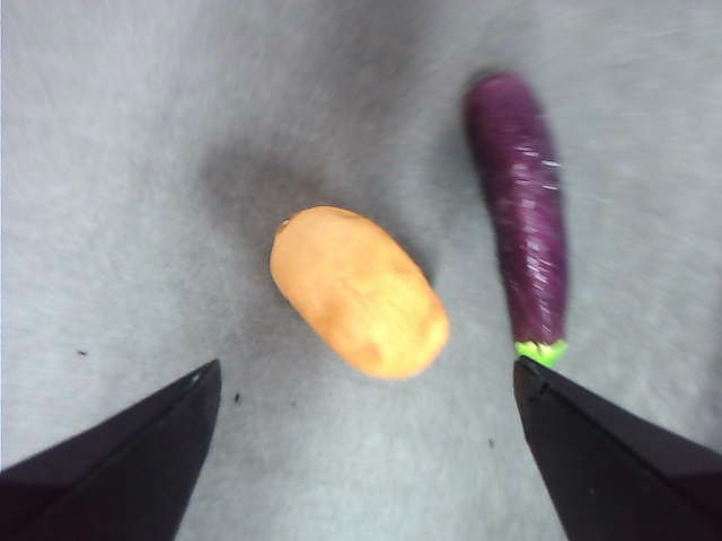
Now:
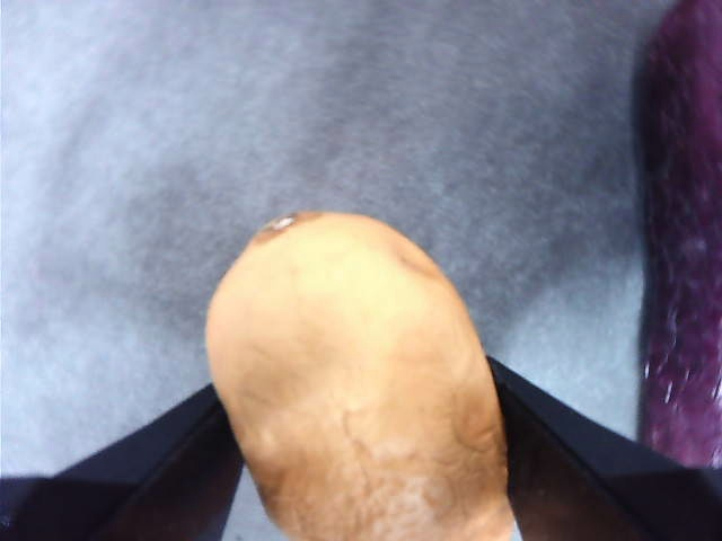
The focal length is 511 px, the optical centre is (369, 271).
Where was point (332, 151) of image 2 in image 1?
[319, 181]
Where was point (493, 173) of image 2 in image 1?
[403, 184]
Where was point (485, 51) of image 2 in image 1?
[388, 124]
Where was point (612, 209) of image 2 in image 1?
[468, 196]
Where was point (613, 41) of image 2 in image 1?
[451, 112]
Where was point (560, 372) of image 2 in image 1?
[458, 289]
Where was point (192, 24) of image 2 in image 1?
[244, 127]
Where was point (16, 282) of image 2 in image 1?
[164, 265]
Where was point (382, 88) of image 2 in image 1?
[340, 147]
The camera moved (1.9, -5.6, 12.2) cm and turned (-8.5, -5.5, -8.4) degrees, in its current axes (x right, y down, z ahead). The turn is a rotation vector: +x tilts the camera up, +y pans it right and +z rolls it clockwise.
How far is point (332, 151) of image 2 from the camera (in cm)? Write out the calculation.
In image 1: (319, 181)
Lens distortion: small
Without the rotation = (319, 181) rotated by (8.5, 5.5, 8.4) degrees = (387, 98)
Disparity in x = 387 - 332 = 55 px
Pixels from centre = 387 - 369 = 18 px
Depth = (focal length * move right - pixels from centre * move ahead) / disparity = (511 * 1.9 - 18 * 12.2) / 55 = (970.9 - 219.6) / 55 = 751.3 / 55 = 13.7 cm
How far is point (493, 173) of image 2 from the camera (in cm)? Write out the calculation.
In image 1: (403, 184)
Lens distortion: small
Without the rotation = (403, 184) rotated by (8.5, 5.5, 8.4) degrees = (474, 112)
Disparity in y = 112 - 173 = -61 px
Pixels from centre = 112 - 271 = -159 px
Depth = (focal length * move down - pixels from centre * move ahead) / disparity = (511 * (-5.6) - (-159) * 12.2) / (-61) = (-2861.6 - (-1939.8)) / (-61) = -921.8 / (-61) = 15.1 cm
